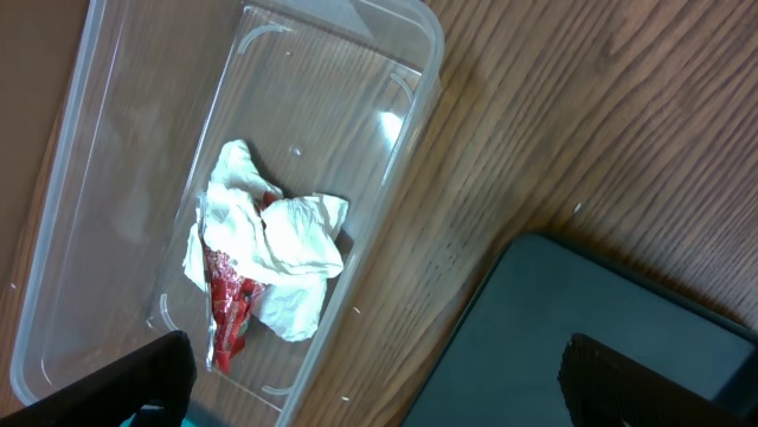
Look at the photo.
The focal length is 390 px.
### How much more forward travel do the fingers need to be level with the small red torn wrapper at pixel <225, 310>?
15.3 centimetres more.

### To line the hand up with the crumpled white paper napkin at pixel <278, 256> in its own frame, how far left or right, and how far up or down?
It's 6.7 centimetres to the left and 6.6 centimetres down in the gripper's frame.

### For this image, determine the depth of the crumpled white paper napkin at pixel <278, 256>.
Around 26.3 centimetres.

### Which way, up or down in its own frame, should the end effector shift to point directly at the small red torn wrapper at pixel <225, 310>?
In the gripper's own frame, the vertical direction toward the small red torn wrapper at pixel <225, 310> is down.

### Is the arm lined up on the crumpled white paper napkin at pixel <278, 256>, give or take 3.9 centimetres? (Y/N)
N

